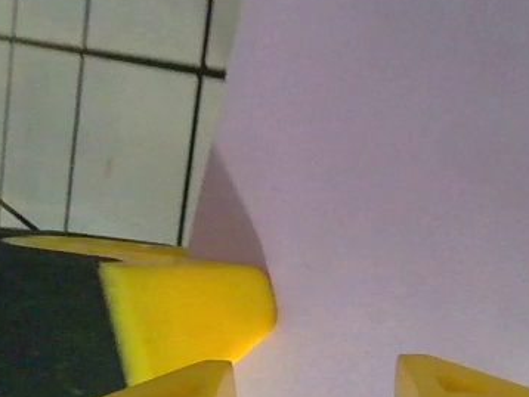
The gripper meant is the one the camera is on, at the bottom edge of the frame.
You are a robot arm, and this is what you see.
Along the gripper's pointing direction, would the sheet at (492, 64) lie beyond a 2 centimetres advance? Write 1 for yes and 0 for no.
1
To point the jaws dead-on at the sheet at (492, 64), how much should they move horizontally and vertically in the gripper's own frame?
Move the gripper 4.1 centimetres right and 3.6 centimetres up.
